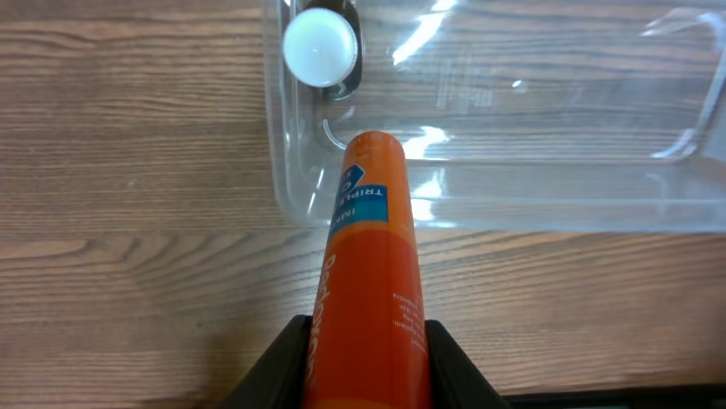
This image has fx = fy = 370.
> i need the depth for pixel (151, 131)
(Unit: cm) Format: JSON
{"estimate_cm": 27.0}
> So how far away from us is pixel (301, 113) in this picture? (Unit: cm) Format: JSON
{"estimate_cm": 26.9}
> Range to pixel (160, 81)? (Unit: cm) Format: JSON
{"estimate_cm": 25.6}
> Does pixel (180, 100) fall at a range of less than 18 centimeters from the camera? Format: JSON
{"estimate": false}
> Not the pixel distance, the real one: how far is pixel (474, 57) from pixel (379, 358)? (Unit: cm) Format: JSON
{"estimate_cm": 24.3}
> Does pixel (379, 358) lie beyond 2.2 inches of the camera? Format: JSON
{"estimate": true}
